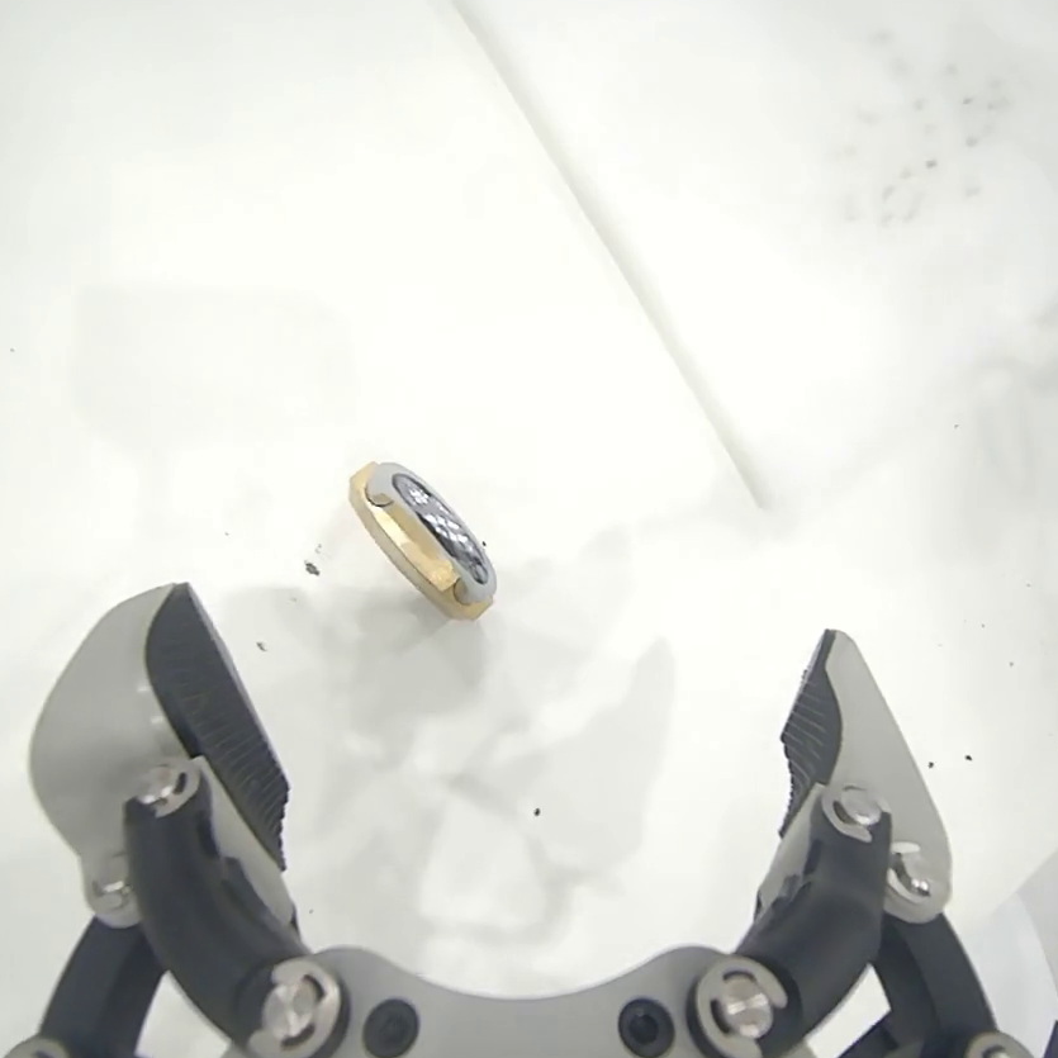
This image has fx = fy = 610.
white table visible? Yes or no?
Yes.
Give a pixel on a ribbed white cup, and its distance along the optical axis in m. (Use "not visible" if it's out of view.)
not visible
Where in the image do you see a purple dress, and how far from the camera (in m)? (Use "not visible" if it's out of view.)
not visible
